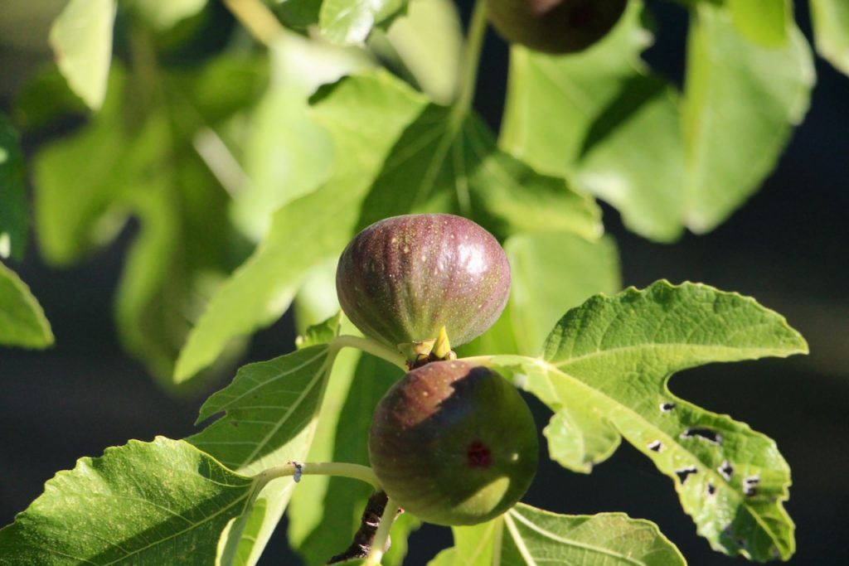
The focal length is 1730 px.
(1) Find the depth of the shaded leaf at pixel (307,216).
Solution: Roughly 59.0cm
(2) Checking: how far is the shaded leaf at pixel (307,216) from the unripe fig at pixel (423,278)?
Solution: Roughly 13.4cm
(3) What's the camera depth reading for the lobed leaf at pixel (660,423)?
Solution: Roughly 48.9cm
